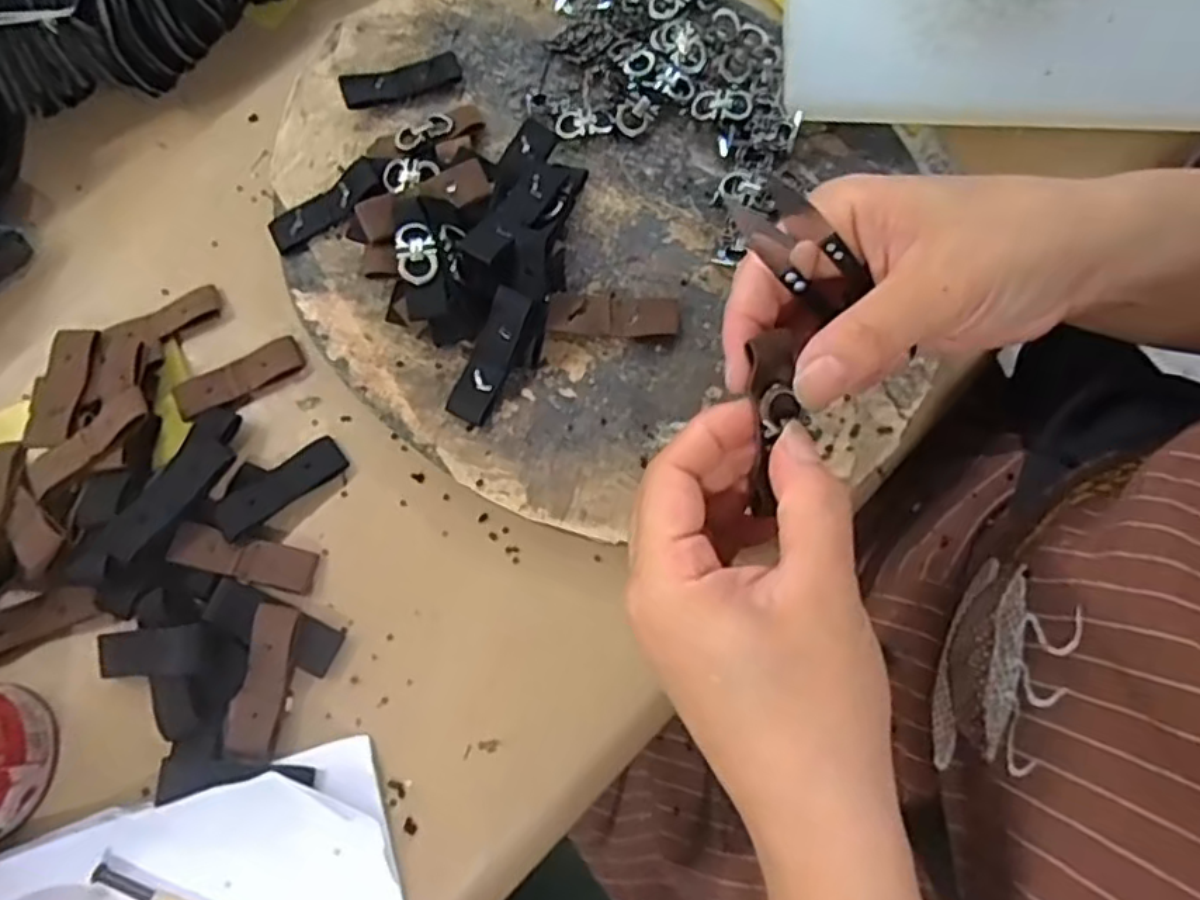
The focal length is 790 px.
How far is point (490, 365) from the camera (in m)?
0.358
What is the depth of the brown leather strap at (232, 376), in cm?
38.8
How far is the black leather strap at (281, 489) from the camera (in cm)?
36.9
